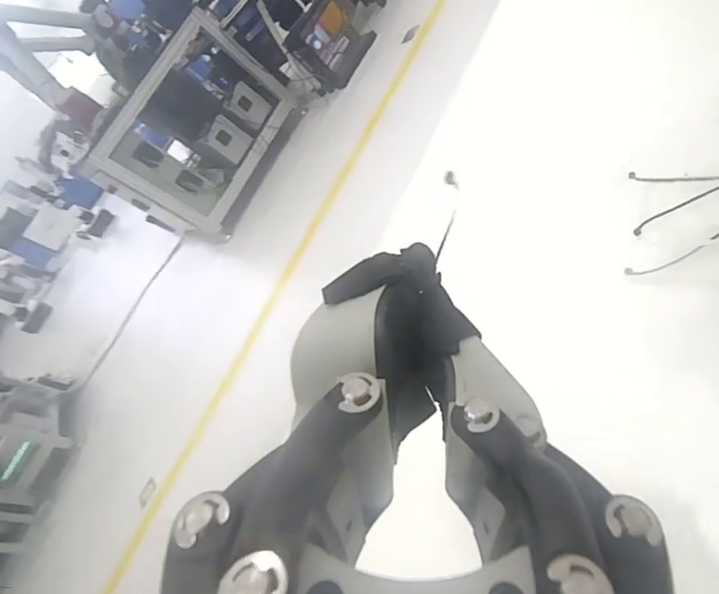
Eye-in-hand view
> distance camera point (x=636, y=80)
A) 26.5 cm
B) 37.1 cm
B
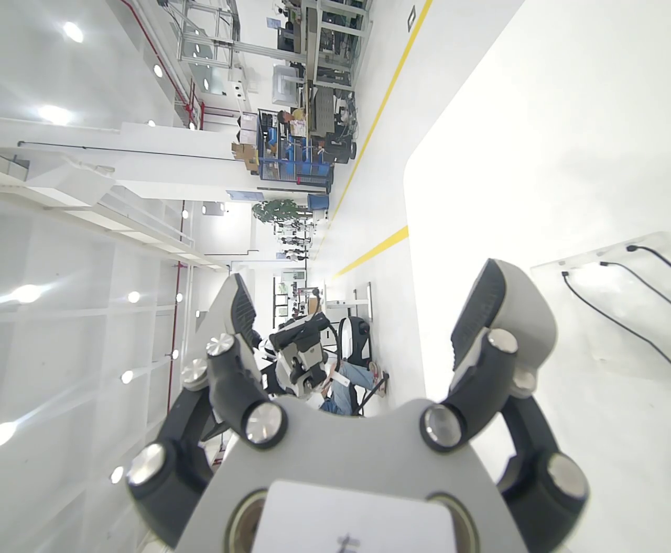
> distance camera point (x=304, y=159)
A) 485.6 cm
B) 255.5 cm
A
